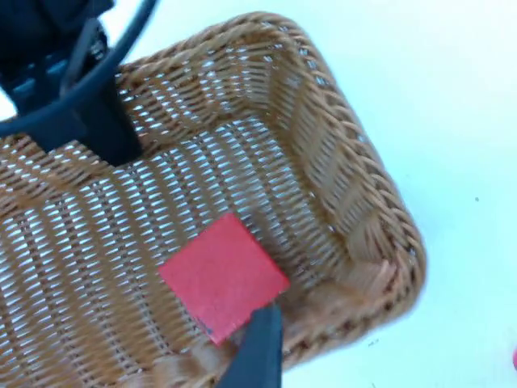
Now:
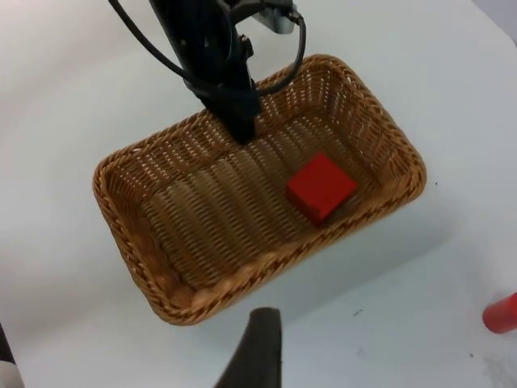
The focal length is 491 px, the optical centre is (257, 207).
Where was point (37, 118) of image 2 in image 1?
hidden
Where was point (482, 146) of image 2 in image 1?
out of view
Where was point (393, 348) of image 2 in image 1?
out of view
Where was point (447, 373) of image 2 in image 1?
out of view
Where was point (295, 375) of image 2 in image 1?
out of view
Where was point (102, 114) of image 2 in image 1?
hidden
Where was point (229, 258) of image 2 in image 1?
hidden
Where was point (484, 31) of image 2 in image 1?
out of view
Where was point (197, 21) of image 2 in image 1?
moved
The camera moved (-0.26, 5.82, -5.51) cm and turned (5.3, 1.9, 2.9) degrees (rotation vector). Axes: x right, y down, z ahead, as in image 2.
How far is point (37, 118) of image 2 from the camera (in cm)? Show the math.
Match in image 1: hidden, so can't triangulate
Estimated depth ≈ 58.9 cm
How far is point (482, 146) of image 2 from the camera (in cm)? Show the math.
Match in image 1: out of view, so can't triangulate
Estimated depth ≈ 57.1 cm
